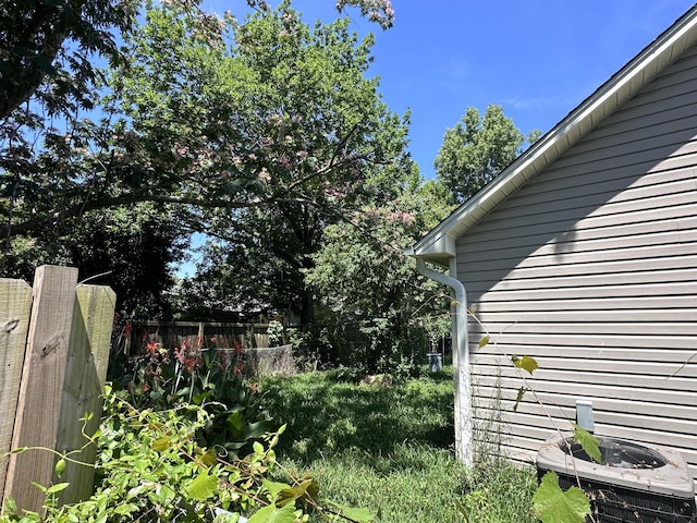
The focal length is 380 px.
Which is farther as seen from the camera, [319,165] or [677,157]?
[319,165]

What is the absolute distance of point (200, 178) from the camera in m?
5.22

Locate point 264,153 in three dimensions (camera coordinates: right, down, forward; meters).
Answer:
(-1.20, -1.54, 5.46)

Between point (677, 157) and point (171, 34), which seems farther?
point (171, 34)

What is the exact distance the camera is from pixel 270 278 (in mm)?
16375

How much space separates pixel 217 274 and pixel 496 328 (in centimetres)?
1367

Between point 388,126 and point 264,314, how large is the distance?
9364 millimetres

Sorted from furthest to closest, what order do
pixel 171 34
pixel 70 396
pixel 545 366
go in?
pixel 171 34, pixel 545 366, pixel 70 396

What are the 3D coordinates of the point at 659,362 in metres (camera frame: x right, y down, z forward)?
(2.70, 0.88, 3.34)

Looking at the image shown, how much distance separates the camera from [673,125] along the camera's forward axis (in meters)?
3.53

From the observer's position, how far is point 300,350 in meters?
12.5

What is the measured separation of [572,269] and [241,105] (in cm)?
1170

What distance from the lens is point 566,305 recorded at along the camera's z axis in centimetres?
387

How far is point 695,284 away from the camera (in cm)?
327

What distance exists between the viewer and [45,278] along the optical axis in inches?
40.1

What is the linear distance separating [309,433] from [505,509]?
284 centimetres

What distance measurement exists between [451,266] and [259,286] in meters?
12.7

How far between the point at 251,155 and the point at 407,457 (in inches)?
168

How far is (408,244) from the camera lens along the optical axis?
275 inches

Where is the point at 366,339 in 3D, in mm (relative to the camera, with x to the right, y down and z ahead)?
(483, 2094, 10320)

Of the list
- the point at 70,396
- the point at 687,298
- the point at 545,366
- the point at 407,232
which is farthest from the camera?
the point at 407,232

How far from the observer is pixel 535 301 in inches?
160

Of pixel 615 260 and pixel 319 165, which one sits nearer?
pixel 615 260
